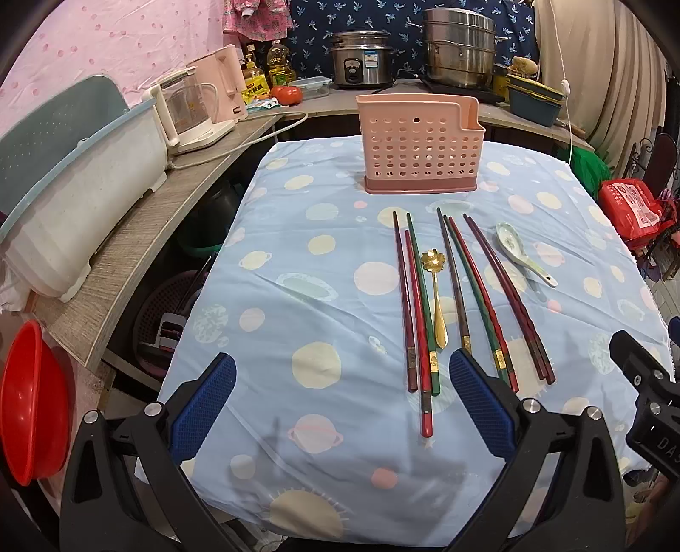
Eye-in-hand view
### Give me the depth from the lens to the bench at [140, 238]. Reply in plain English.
From where the picture was taken, the bench at [140, 238] is about 29.8 centimetres away.

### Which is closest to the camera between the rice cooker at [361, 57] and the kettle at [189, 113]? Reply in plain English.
Depth-wise, of the rice cooker at [361, 57] and the kettle at [189, 113], the nearer is the kettle.

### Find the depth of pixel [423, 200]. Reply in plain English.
Looking through the camera, pixel [423, 200] is about 36.1 centimetres away.

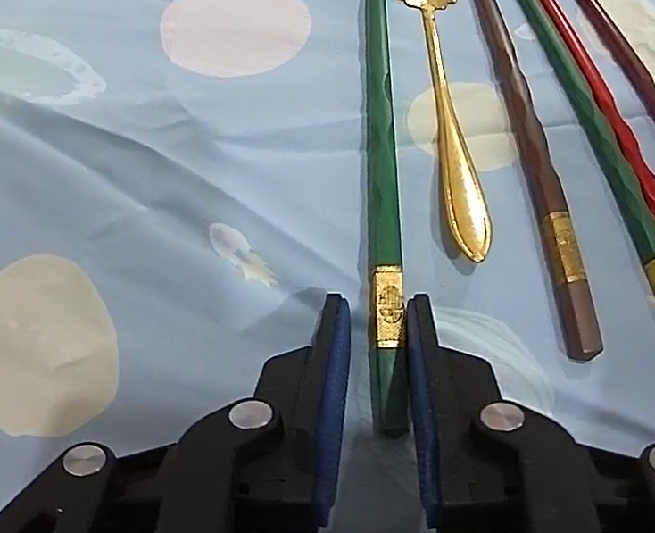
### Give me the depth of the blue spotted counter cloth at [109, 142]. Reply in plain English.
From where the picture was taken, the blue spotted counter cloth at [109, 142] is about 14.2 centimetres away.

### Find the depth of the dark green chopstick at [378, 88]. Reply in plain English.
Looking through the camera, the dark green chopstick at [378, 88] is about 15.2 centimetres away.

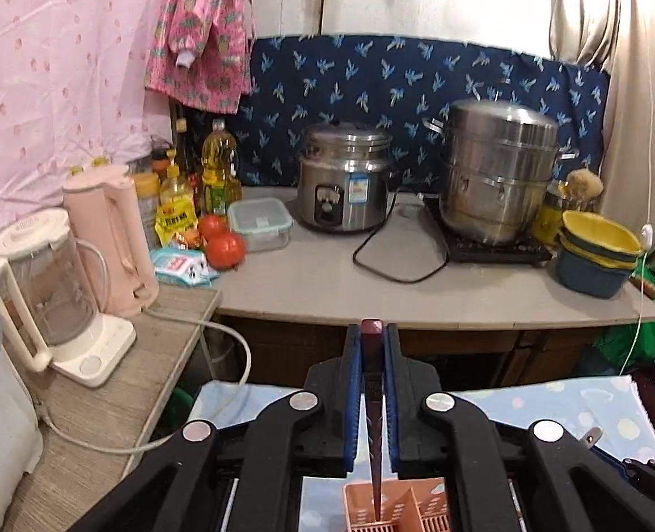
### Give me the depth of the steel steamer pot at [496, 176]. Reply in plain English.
From where the picture was taken, the steel steamer pot at [496, 176] is about 66.7 centimetres away.

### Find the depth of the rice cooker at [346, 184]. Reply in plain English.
Looking through the camera, the rice cooker at [346, 184] is about 79.9 centimetres away.

